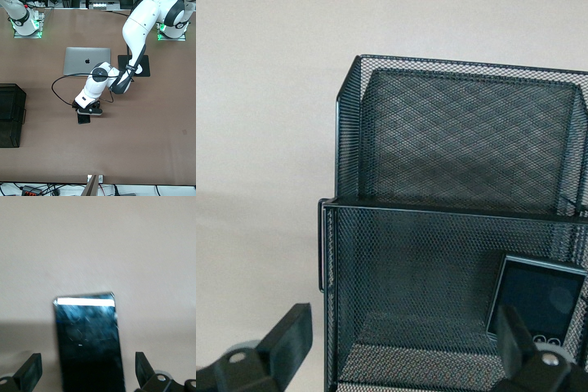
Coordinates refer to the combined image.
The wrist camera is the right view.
Looking at this frame, should the TCP go left to align with the squarish black phone at column 539, row 300?
no

What's the camera depth reading for the squarish black phone at column 539, row 300 (metres)?
0.278 metres

